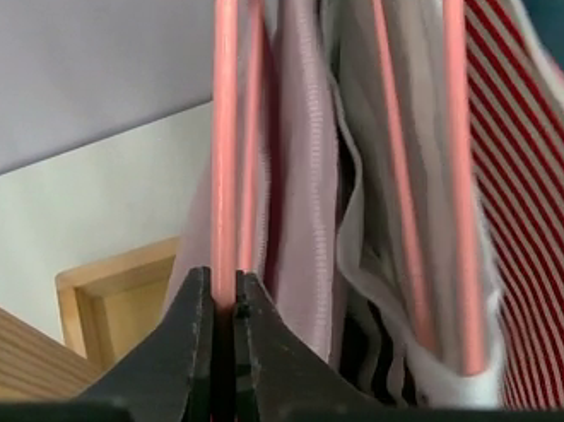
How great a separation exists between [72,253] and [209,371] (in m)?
0.55

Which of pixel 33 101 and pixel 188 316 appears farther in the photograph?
pixel 33 101

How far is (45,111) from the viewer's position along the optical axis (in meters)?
0.59

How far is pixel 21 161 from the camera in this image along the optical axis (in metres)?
0.64

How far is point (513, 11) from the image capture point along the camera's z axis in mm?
204

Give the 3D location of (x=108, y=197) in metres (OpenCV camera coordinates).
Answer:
(-0.166, -0.013, 0.627)

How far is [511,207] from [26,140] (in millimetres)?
499

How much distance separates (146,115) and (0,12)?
0.650ft

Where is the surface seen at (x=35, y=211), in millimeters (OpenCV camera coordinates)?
(-238, 0, 627)

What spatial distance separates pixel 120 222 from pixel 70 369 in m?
0.22

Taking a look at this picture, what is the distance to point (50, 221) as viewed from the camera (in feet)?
2.04

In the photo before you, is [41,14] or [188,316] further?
[41,14]

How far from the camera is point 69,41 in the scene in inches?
20.52

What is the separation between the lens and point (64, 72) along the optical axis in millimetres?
550

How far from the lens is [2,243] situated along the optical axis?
61.5cm

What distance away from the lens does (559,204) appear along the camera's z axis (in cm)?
22.4

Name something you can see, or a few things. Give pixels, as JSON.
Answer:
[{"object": "mauve fabric", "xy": [305, 176]}, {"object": "pink hanger", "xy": [224, 91]}]

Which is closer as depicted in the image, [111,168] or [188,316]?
[188,316]
